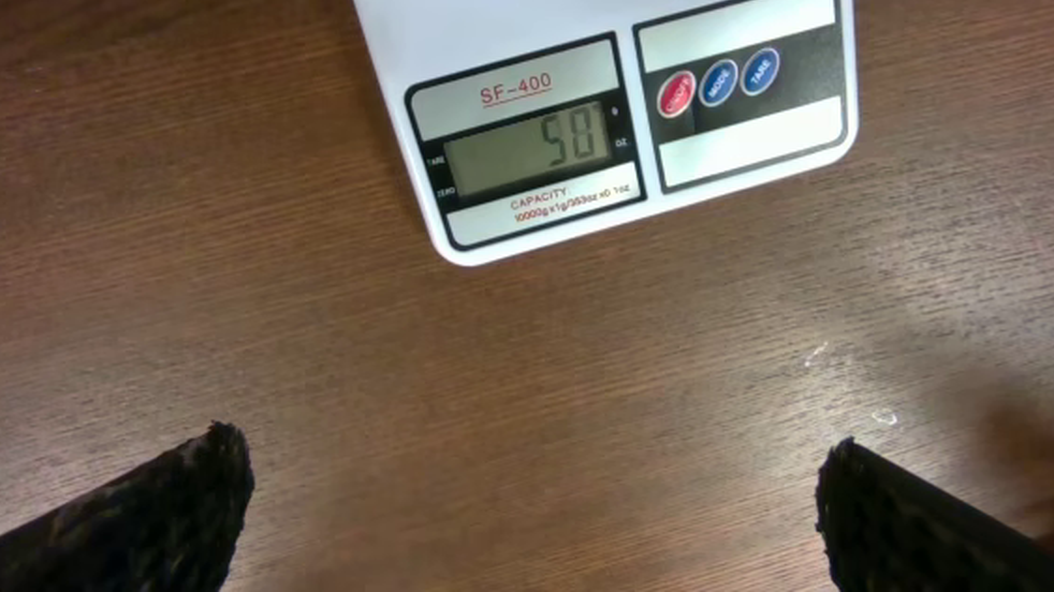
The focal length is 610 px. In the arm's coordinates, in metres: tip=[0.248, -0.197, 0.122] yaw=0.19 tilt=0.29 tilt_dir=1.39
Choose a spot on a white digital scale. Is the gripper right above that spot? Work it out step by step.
White digital scale: pixel (613, 55)
Going straight down, the gripper lands at: (504, 283)
Offset right in the image ≈ 0.032 m
Offset up in the image ≈ 0.078 m
Image right, in the arm's axes = (cos(yaw), sin(yaw)) = (cos(0.19), sin(0.19)) = (0.982, 0.189)
Image up, in the arm's axes = (-sin(yaw), cos(yaw)) = (-0.189, 0.982)
Move = offset right * image right + offset up * image up = 0.032 * (0.982, 0.189) + 0.078 * (-0.189, 0.982) = (0.017, 0.083) m
New position = tip + move = (0.248, -0.197) + (0.017, 0.083) = (0.265, -0.114) m
Distance to move = sqrt(0.017^2 + 0.083^2) = 0.085 m
Lined up (within 0.02 m)? 0.085 >= 0.02, so no
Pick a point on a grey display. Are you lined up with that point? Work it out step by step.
Grey display: pixel (555, 141)
Going straight down, the gripper lands at: (504, 283)
Offset right in the image ≈ 0.015 m
Offset up in the image ≈ 0.051 m
Image right, in the arm's axes = (cos(yaw), sin(yaw)) = (cos(0.19), sin(0.19)) = (0.982, 0.189)
Image up, in the arm's axes = (-sin(yaw), cos(yaw)) = (-0.189, 0.982)
Move = offset right * image right + offset up * image up = 0.015 * (0.982, 0.189) + 0.051 * (-0.189, 0.982) = (0.005, 0.053) m
New position = tip + move = (0.248, -0.197) + (0.005, 0.053) = (0.253, -0.144) m
Distance to move = sqrt(0.005^2 + 0.053^2) = 0.053 m
Lined up (within 0.02 m)? 0.053 >= 0.02, so no
